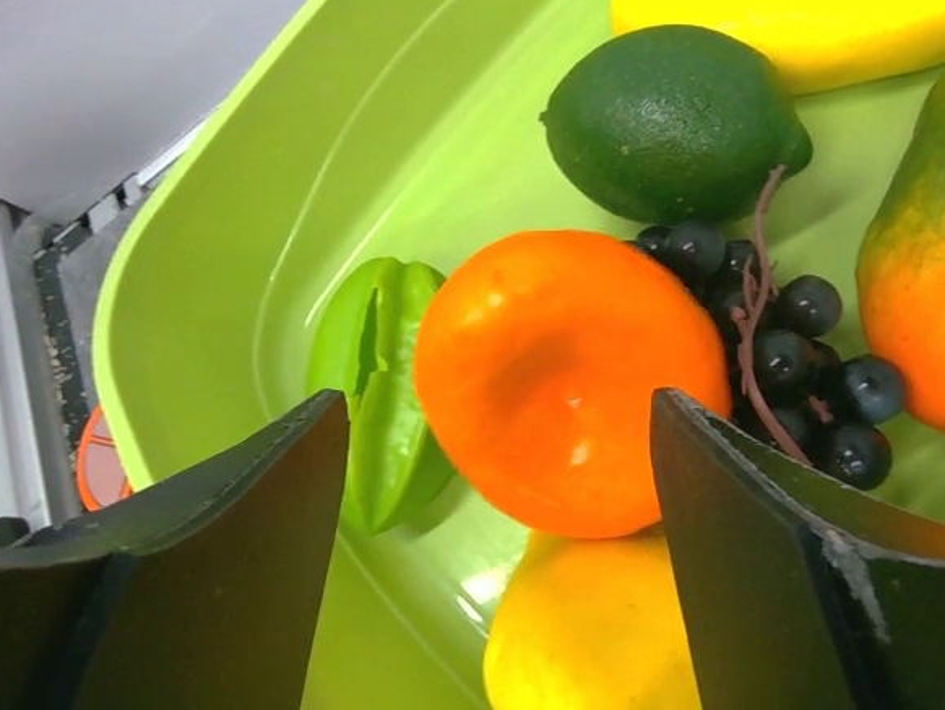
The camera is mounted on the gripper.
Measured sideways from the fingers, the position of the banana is 5in to the right.
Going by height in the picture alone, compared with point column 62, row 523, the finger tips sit higher.
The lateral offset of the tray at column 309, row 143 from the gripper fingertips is 3in to the left.
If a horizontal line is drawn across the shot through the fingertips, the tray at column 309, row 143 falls above it.
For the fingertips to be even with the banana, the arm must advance 6in.
